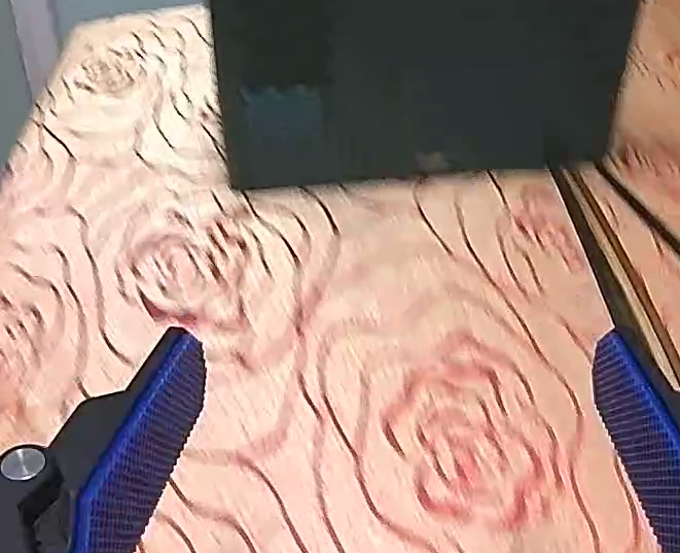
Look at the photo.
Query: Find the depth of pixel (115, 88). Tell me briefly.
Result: The camera sees pixel (115, 88) at a depth of 40.9 cm.
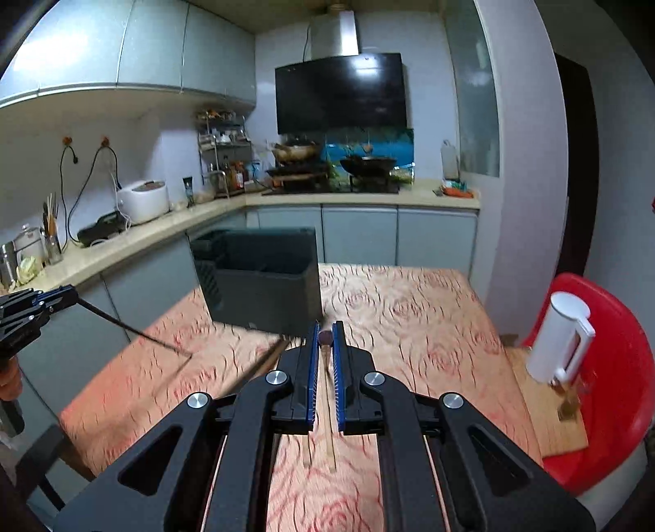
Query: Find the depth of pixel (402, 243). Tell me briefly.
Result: The camera sees pixel (402, 243) at a depth of 115.6 cm.
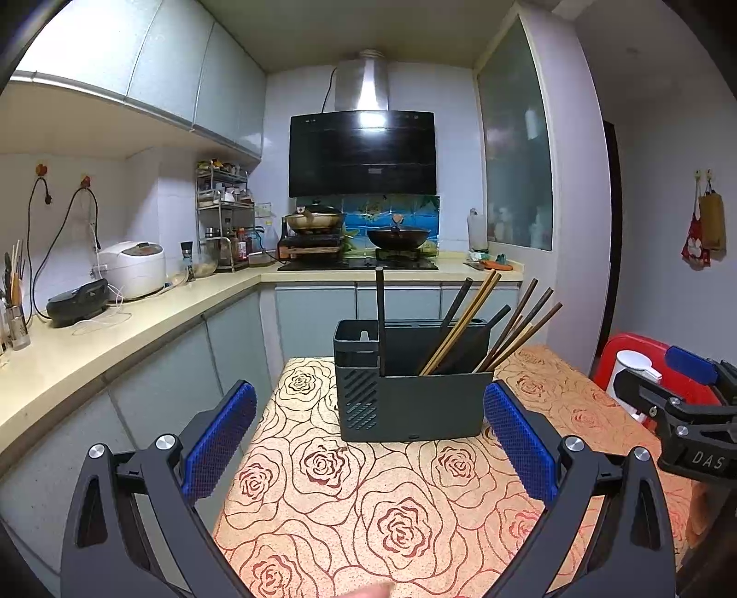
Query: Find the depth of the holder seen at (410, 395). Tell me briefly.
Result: The camera sees the holder seen at (410, 395) at a depth of 35.2 cm.
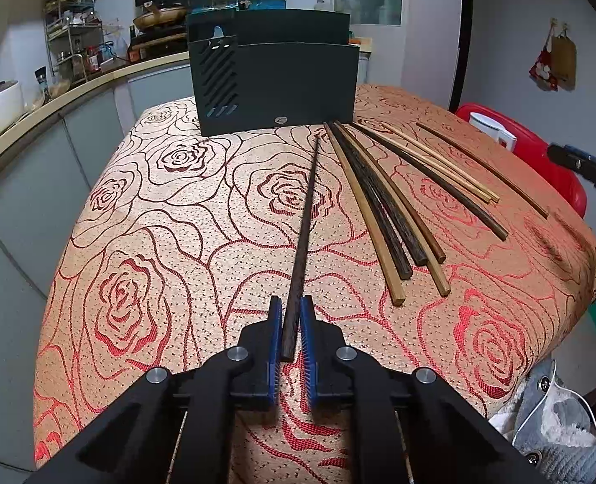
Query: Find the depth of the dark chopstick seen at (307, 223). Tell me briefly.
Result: The camera sees the dark chopstick seen at (307, 223) at a depth of 17.9 cm.
